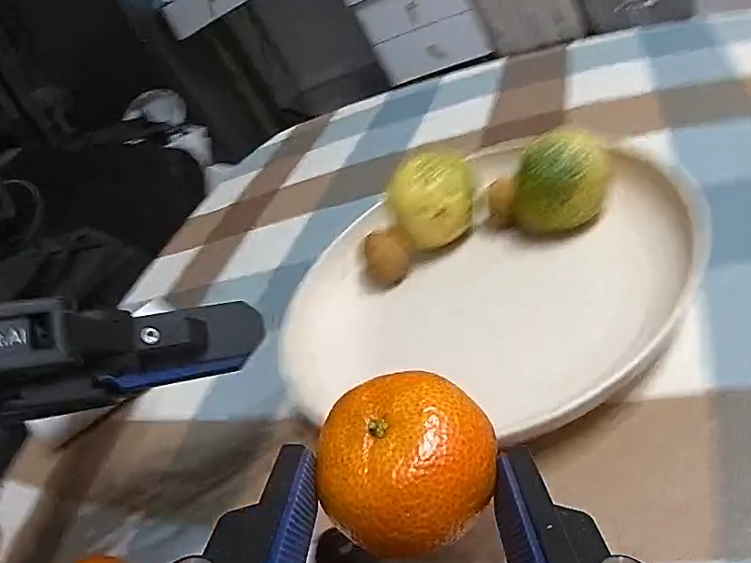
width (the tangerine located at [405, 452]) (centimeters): 3.8
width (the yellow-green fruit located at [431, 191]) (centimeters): 4.3
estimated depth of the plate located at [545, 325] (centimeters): 23.4
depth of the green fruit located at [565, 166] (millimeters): 245
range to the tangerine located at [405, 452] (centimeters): 10.9
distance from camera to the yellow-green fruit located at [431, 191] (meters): 0.280
